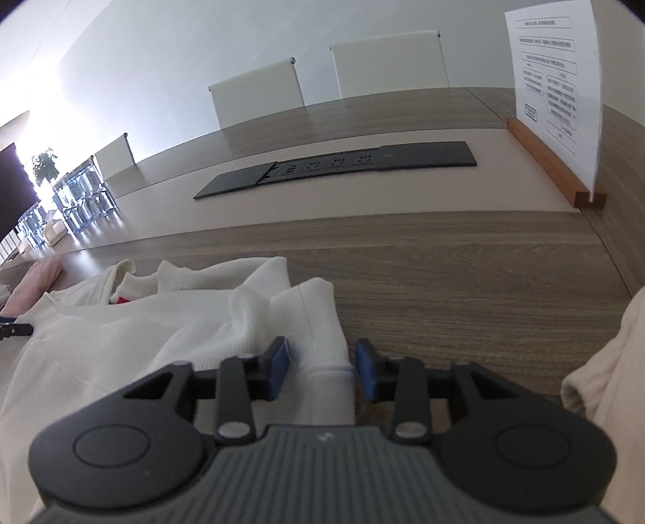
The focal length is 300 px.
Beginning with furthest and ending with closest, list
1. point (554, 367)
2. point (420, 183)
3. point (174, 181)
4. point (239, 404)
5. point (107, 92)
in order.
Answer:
1. point (107, 92)
2. point (174, 181)
3. point (420, 183)
4. point (554, 367)
5. point (239, 404)

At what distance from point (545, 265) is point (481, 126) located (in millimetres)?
355

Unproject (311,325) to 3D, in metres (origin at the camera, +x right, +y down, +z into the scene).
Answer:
(-0.005, 0.022, 0.136)

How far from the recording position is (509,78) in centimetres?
141.6

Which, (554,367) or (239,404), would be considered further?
(554,367)

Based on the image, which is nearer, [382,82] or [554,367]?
[554,367]

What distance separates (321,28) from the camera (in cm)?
152.3

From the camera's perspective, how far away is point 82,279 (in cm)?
38.0

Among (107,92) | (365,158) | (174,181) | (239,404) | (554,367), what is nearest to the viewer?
(239,404)

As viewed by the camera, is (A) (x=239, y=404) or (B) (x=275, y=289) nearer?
(A) (x=239, y=404)

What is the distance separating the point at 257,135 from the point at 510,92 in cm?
72.9

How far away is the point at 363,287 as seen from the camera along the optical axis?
21.2cm

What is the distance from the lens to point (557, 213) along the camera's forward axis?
0.213 metres

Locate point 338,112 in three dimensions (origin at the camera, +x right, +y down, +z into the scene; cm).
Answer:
(4.0, -41.9, 69.0)

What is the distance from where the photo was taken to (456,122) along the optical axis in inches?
17.73

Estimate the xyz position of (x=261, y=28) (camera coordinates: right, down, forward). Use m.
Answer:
(-0.432, -1.774, 1.575)

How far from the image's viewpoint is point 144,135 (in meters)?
2.375

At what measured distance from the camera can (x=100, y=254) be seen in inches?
16.72

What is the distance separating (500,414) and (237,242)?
0.954 ft

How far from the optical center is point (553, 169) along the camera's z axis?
253 millimetres

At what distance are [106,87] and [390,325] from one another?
3.519 m

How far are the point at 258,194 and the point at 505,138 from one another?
37.7 centimetres

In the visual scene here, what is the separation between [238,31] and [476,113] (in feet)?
6.802
